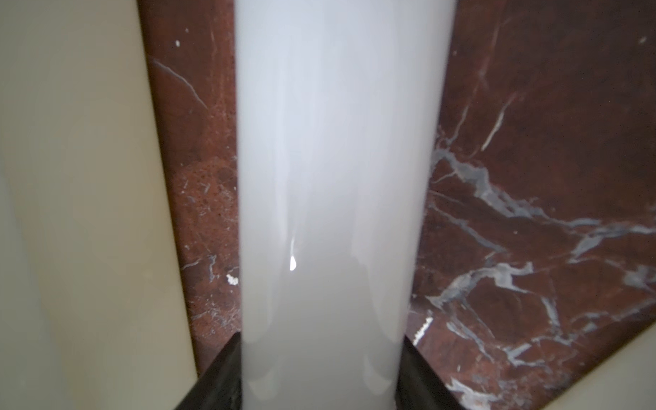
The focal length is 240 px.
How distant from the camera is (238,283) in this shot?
118 millimetres

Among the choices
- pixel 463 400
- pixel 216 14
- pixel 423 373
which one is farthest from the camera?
pixel 463 400

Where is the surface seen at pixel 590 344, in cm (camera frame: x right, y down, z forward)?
(11.1, 5.5, 10.8)

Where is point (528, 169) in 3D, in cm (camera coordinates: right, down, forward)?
(7.6, -1.2, 9.5)

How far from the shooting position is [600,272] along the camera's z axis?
101 mm

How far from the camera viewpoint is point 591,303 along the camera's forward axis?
10.4 cm

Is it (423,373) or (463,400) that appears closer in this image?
(423,373)

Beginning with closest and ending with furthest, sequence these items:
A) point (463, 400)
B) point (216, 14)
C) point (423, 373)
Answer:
1. point (423, 373)
2. point (216, 14)
3. point (463, 400)

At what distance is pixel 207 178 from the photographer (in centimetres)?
10.7

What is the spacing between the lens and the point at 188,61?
0.318 feet

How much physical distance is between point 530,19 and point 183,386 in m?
0.209

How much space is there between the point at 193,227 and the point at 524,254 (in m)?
0.146

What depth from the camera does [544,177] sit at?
0.313 ft

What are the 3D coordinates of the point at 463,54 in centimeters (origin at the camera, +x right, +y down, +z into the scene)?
(4.8, -5.0, 8.9)

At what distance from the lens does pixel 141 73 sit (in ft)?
0.308

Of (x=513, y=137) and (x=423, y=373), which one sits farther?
(x=513, y=137)

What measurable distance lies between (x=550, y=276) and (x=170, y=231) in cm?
16.7

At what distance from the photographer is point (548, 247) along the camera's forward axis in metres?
0.101

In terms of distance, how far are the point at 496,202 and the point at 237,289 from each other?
4.75 inches

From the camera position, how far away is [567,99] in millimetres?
89

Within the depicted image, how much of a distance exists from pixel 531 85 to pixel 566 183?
37 mm

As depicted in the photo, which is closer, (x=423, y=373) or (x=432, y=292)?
(x=423, y=373)

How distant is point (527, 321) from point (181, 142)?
6.61 inches
